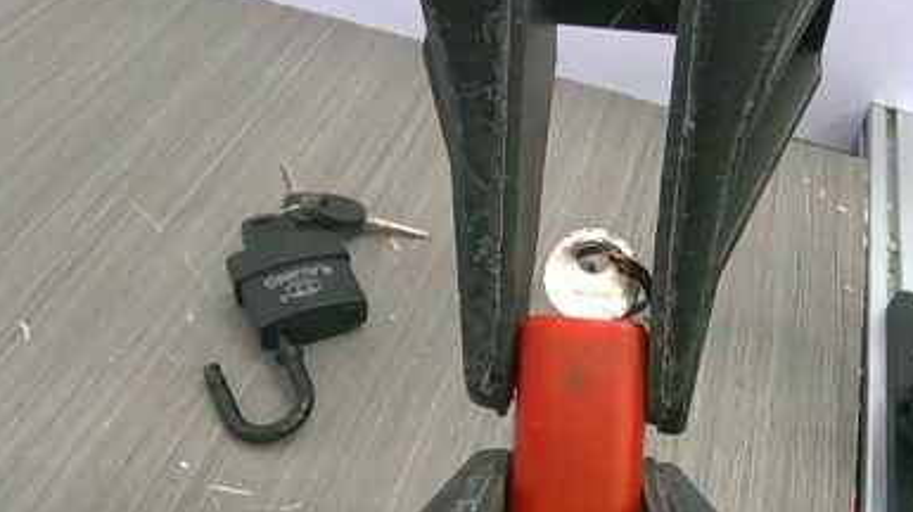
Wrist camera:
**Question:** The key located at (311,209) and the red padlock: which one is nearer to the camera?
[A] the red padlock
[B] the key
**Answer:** [A]

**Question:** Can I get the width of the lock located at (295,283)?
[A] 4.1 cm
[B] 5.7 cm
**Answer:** [B]

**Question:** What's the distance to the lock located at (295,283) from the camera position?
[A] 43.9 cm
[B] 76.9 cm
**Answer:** [A]

